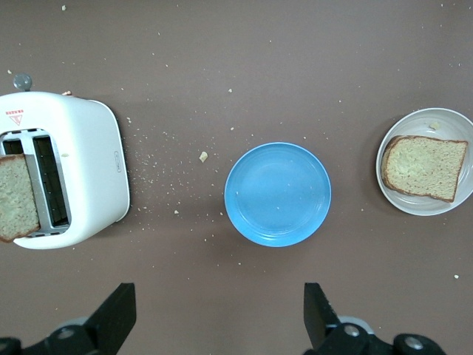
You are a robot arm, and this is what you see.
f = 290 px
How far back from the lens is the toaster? ~38.3 cm
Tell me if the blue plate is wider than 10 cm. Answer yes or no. yes
